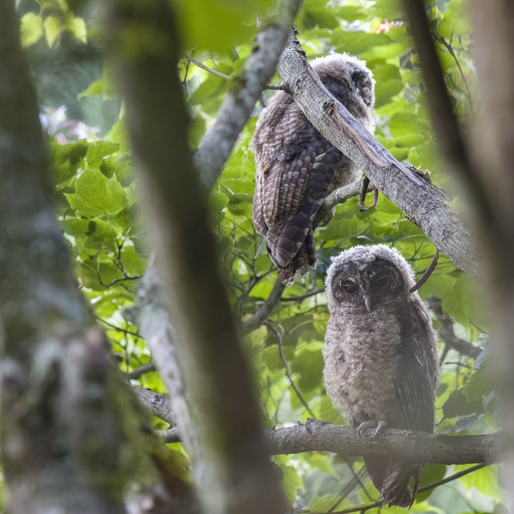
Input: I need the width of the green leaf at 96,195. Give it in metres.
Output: Around 0.08 m across.
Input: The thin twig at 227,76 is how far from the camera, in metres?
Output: The camera is 1.24 m from the thin twig at 227,76.
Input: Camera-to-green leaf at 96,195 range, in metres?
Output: Depth: 1.47 m.
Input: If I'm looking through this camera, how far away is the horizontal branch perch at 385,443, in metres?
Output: I'd estimate 1.50 m.
